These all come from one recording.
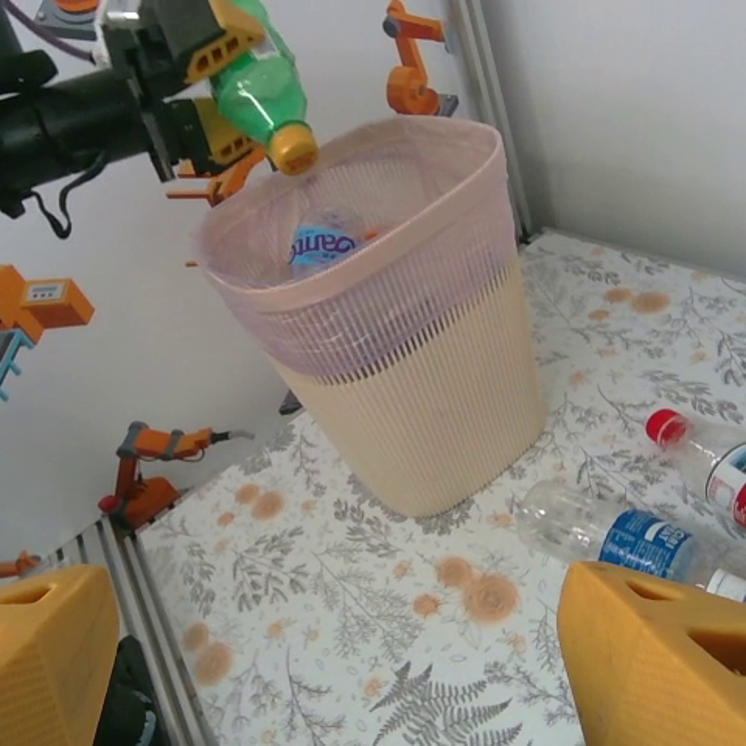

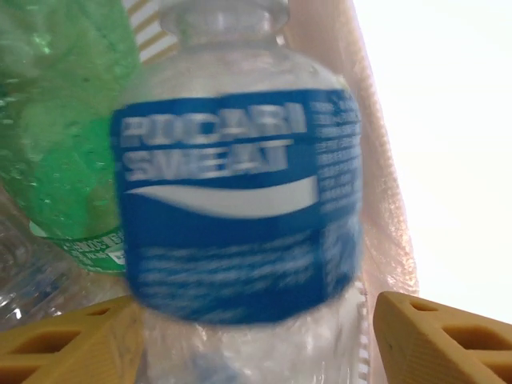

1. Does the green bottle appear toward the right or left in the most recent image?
left
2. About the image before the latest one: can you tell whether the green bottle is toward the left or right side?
left
